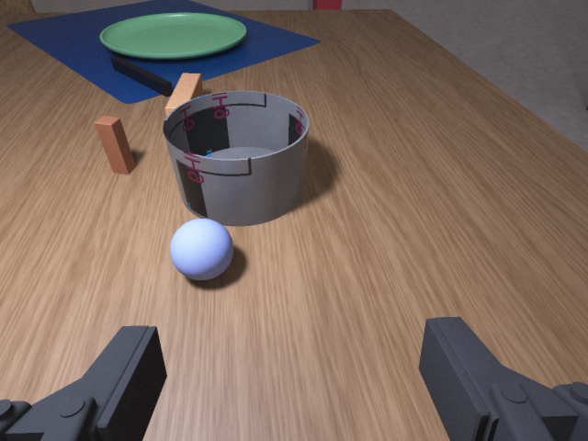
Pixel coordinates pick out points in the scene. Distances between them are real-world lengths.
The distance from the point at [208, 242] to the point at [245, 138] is 160 mm.
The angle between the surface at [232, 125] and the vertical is 1°.
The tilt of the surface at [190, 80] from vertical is 90°.
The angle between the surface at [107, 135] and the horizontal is 90°.
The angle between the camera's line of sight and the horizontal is 43°.
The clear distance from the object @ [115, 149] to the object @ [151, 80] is 148 mm.
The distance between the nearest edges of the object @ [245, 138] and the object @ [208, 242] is 23 mm.
